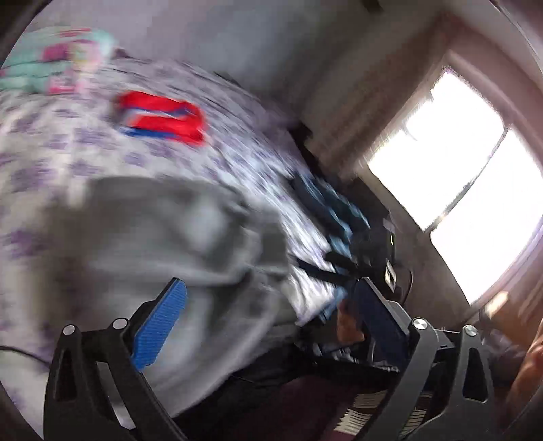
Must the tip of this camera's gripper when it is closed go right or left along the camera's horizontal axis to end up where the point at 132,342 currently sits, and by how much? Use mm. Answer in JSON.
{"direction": "left", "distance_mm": 53}

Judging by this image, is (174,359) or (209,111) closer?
(174,359)

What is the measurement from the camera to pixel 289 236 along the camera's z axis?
459mm

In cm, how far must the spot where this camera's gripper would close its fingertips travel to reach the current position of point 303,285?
26.3

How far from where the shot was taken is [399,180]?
1028 mm

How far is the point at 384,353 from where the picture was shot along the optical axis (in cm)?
6.8

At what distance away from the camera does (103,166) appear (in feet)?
0.778

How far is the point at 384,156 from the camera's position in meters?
1.062

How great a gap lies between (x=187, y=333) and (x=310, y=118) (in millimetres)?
1197

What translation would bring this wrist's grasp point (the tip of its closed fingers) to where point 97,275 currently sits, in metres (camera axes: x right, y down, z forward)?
(-0.159, 0.013, 0.009)

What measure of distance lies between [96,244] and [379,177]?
127.8 cm

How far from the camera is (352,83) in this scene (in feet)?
2.906

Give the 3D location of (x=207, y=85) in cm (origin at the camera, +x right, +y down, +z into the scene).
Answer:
(-25.6, -56.2, 68.6)

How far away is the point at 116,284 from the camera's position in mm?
150

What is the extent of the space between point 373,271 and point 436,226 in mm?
1052

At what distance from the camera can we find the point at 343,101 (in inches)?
32.88

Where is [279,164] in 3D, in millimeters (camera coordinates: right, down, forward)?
(35, -231, 788)

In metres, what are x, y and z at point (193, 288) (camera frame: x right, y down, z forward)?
(-0.083, 0.070, 0.207)

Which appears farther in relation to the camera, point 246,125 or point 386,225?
point 246,125

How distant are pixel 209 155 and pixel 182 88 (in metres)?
0.416

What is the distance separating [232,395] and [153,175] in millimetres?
407

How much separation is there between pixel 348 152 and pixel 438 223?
658mm

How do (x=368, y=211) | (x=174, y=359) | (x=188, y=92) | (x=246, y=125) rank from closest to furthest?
(x=174, y=359) < (x=188, y=92) < (x=246, y=125) < (x=368, y=211)

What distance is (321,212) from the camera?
1.946ft

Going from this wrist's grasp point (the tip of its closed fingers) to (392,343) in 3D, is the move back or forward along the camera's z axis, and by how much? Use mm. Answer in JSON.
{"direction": "back", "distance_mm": 64}

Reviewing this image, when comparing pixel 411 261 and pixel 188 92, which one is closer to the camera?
pixel 188 92

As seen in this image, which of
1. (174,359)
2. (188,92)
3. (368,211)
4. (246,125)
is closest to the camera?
(174,359)
